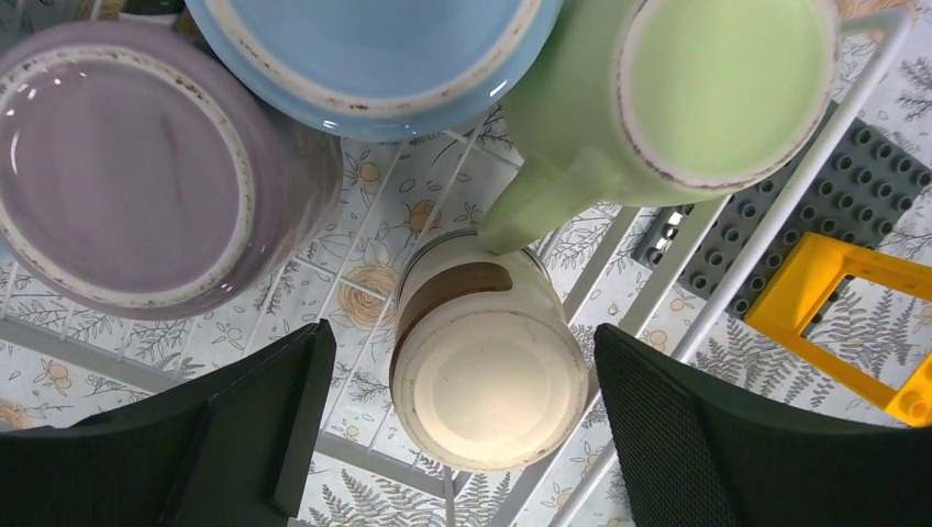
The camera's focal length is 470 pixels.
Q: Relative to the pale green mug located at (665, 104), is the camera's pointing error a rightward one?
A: no
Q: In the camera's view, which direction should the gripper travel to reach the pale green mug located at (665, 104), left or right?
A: right
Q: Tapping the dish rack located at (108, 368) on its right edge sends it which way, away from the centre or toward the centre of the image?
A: away from the centre
